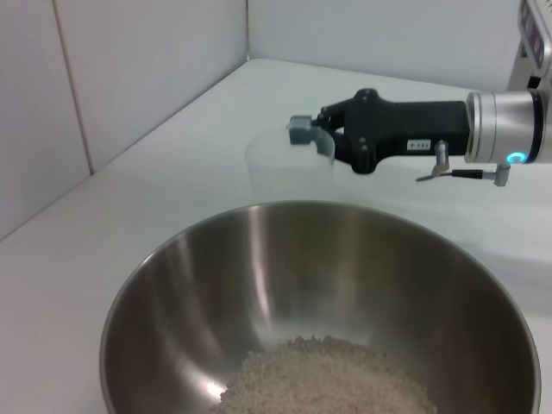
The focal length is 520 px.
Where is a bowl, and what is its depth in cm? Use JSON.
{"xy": [260, 258], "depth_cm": 37.6}
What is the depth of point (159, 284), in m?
0.323
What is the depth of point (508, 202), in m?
0.513
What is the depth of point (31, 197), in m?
0.489
